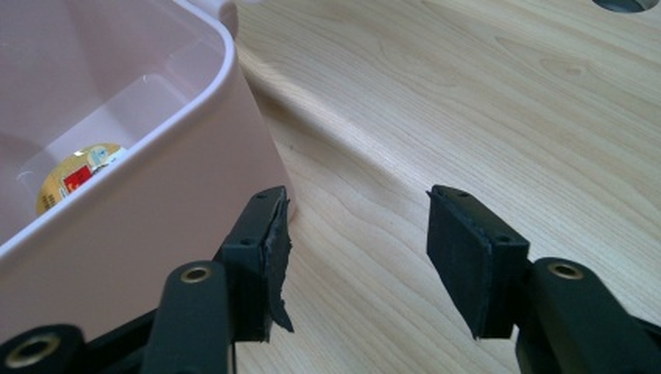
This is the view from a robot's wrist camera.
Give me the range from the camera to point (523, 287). 7.0 centimeters
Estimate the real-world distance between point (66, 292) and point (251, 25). 27.7 centimeters
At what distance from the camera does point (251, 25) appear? 31.8 centimeters
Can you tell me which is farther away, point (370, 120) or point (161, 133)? Point (370, 120)
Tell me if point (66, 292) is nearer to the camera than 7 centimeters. No
